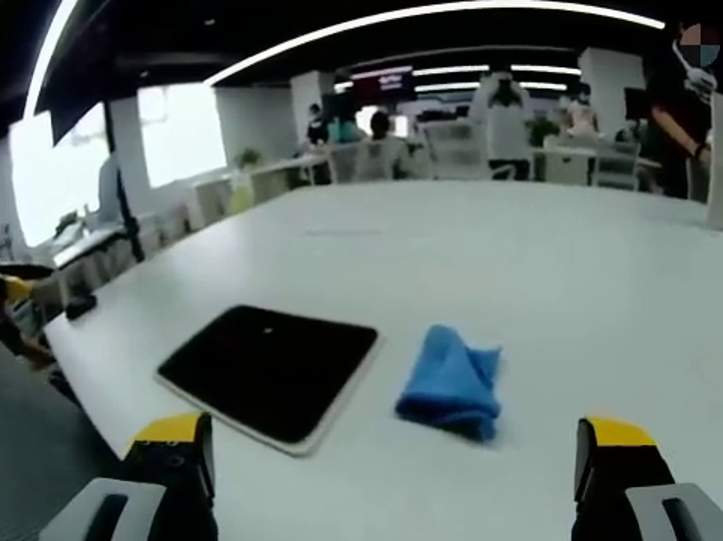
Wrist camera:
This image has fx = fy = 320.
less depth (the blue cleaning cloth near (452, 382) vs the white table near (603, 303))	the blue cleaning cloth
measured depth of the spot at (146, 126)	3.654 m
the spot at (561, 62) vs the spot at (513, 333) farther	the spot at (561, 62)
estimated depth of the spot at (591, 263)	0.397 m
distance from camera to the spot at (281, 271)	0.531 m
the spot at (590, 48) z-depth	3.142 m
